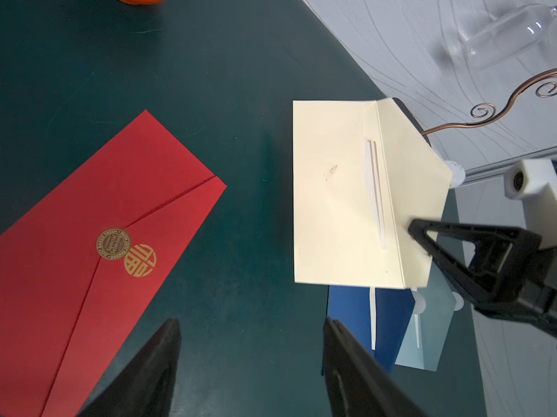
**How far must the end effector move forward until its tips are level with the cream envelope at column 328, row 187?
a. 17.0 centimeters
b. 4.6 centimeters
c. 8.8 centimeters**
a.

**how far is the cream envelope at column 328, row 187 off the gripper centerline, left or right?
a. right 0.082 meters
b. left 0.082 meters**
a.

